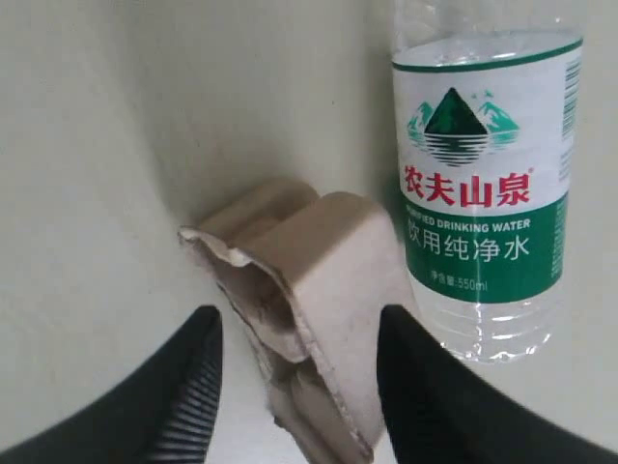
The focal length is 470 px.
From the camera, how far is the point at (191, 93)?
roughly 0.159 meters
From the camera, how far is the point at (329, 56)?
roughly 0.179 meters
From the camera, how far is the point at (60, 367)?
roughly 0.167 meters
From the camera, how far is the point at (379, 202)?
roughly 0.213 meters
